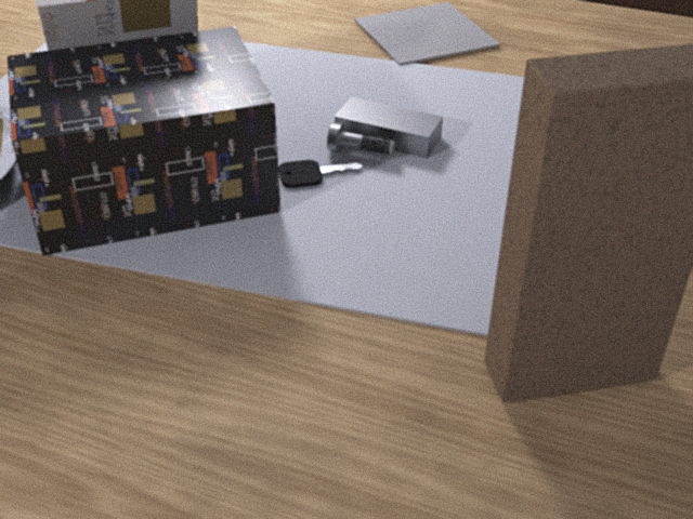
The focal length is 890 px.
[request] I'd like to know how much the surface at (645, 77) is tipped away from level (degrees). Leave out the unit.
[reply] 1
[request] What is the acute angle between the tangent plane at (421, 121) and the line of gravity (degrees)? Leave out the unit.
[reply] 90
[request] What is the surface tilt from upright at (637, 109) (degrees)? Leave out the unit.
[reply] 0
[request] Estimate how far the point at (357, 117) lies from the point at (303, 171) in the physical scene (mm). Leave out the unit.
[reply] 58
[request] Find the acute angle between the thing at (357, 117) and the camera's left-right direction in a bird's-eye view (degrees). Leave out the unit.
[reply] 24
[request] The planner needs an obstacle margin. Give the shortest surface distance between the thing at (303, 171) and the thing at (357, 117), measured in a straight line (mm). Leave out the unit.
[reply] 27
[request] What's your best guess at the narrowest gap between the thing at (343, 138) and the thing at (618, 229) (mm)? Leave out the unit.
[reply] 183
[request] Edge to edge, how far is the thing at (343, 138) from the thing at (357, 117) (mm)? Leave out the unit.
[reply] 5
